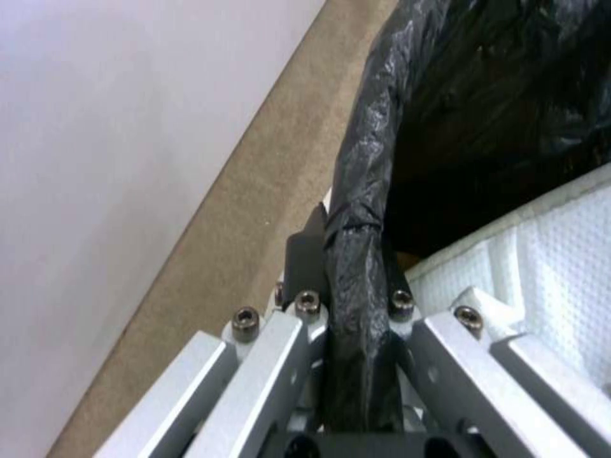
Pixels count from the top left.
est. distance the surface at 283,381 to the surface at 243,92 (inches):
23
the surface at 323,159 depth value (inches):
26
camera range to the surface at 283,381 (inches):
3
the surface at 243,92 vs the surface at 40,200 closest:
surface at 40,200
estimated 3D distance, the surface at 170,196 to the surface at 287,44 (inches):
17
